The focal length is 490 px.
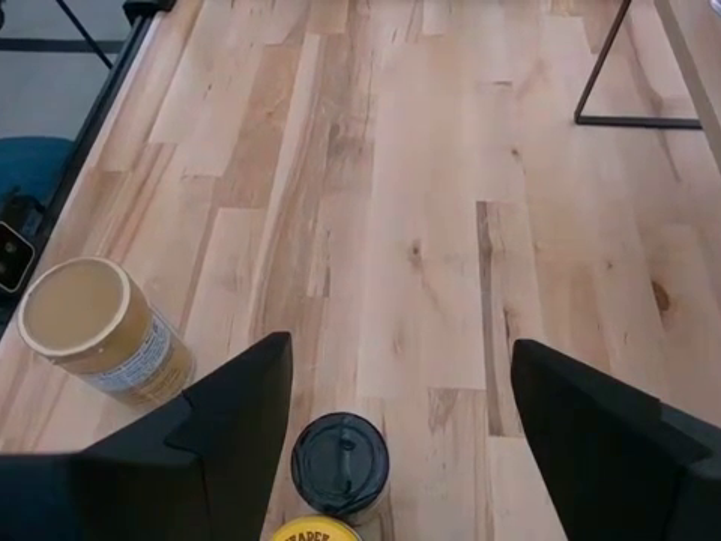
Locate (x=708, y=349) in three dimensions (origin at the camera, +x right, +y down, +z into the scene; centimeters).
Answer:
(24.9, 5.7, 34.6)

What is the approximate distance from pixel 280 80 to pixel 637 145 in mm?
355

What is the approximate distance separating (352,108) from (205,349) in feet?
0.894

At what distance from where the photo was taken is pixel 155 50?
21.31 inches

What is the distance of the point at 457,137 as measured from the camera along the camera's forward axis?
45.9cm

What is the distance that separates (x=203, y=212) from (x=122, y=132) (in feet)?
0.459

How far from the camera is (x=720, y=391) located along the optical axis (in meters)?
0.330

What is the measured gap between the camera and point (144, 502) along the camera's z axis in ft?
0.151

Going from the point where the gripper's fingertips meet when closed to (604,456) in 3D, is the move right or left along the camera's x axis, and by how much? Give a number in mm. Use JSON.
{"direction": "right", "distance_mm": 26}

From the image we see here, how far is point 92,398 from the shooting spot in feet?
1.122

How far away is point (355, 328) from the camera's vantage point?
363mm

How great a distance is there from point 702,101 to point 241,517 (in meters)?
0.320

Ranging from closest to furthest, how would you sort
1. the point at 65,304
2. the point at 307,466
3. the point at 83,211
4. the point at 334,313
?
1. the point at 307,466
2. the point at 65,304
3. the point at 334,313
4. the point at 83,211

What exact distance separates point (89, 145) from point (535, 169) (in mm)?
423

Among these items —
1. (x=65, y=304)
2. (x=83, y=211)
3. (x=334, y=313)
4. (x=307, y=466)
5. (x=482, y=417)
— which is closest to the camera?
(x=307, y=466)

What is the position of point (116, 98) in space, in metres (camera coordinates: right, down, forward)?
(-0.253, -0.179, 0.503)

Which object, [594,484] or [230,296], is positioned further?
[230,296]

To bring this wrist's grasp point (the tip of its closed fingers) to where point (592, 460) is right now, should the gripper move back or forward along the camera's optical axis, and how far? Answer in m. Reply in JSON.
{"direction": "back", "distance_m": 0.033}

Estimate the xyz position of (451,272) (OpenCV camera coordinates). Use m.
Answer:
(0.072, 0.002, 0.385)

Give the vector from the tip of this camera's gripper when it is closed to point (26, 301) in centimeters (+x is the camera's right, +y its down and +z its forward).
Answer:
(-18.7, -0.3, 14.6)

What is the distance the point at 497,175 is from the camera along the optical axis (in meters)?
0.434

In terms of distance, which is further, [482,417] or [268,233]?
[268,233]

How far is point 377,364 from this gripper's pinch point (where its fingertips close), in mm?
244

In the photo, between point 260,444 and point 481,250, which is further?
point 481,250

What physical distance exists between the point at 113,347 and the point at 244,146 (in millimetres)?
263

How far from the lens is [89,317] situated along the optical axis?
0.832ft

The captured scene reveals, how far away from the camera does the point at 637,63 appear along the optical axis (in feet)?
1.658
